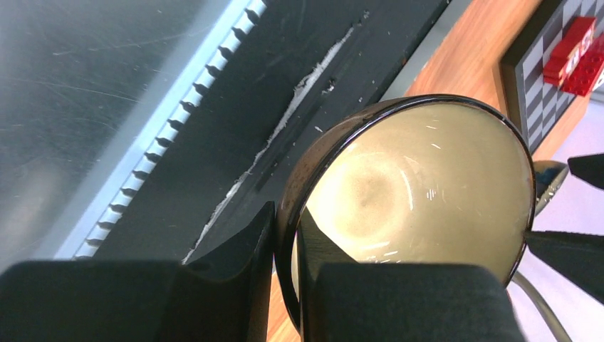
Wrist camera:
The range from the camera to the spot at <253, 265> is 8 cm.
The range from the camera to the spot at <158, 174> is 16 cm.
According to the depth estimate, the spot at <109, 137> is 14 cm from the camera.
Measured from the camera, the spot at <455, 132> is 14 cm away.
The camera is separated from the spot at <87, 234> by 15 cm.
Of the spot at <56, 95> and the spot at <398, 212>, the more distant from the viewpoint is the spot at <398, 212>.
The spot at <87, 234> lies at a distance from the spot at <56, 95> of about 7 cm.
